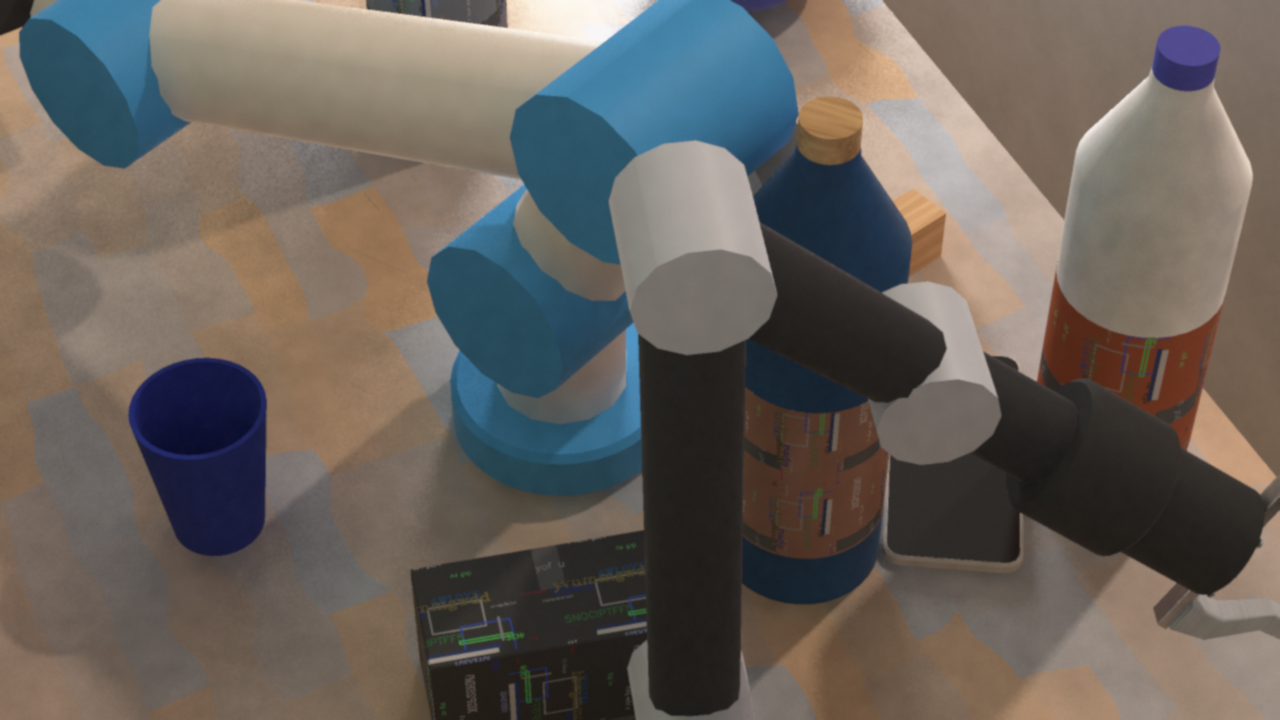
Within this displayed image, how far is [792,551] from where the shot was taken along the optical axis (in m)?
1.32

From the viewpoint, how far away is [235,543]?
4.506 feet

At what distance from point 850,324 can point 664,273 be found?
127mm

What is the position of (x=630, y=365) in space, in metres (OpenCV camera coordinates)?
(-0.005, 0.003, 1.429)

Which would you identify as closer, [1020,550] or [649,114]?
[649,114]

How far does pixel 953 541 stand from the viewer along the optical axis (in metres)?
1.38

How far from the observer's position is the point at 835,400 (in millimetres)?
1237

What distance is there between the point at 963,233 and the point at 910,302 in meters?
0.45

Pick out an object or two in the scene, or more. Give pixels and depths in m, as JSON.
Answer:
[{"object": "bottle", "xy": [1150, 238], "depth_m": 1.229}]

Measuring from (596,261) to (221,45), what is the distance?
24.2 centimetres

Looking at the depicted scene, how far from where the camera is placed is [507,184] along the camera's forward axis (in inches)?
62.38

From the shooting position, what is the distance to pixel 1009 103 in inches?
84.64

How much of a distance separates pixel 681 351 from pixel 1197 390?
469 mm

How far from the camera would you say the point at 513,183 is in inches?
62.40

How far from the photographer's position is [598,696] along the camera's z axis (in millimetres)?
1278

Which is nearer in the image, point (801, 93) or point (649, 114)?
point (649, 114)

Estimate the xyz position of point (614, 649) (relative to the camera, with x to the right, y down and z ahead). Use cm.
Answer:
(-1.3, 14.5, 125.2)

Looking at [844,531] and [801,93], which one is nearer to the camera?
[844,531]
